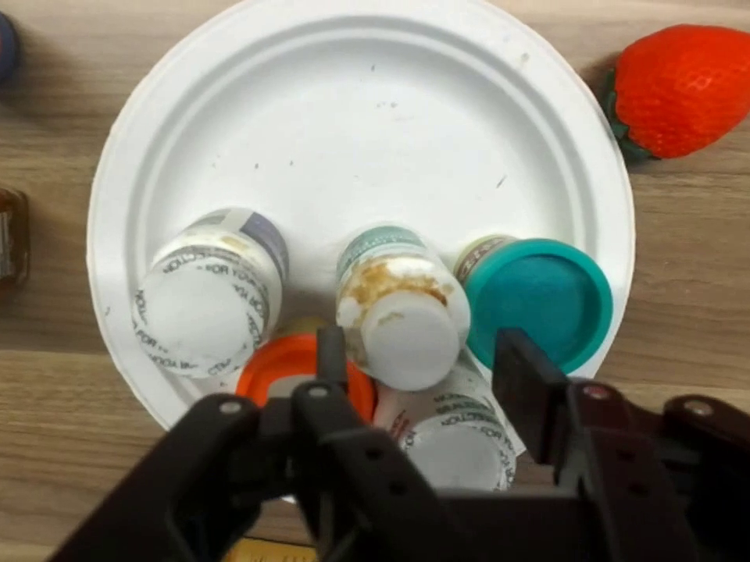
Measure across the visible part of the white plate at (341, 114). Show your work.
Real size ≈ 20.9 cm
Edges: (88, 228), (623, 164)
Apparent size = √((623 - 88)² + (228 - 164)²) = 539 px
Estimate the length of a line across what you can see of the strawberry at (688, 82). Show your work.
Real size ≈ 4.3 cm
Edges: (665, 29), (714, 141)
Apparent size = √((714 - 665)² + (141 - 29)²) = 122 px
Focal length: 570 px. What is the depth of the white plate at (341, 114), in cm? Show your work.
Distance = focal length × real size / apparent size = 570 × 20.9 / 539 = 22.1 cm
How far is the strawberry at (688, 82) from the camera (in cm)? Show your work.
Distance = focal length × real size / apparent size = 570 × 4.3 / 122 = 20.1 cm
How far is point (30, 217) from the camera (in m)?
0.249
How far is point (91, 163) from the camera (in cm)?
24.3
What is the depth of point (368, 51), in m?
0.221
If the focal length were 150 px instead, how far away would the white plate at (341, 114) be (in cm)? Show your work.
Distance = focal length × real size / apparent size = 150 × 20.9 / 539 = 5.8 cm
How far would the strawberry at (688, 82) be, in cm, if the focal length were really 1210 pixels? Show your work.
Distance = focal length × real size / apparent size = 1210 × 4.3 / 122 = 42.6 cm
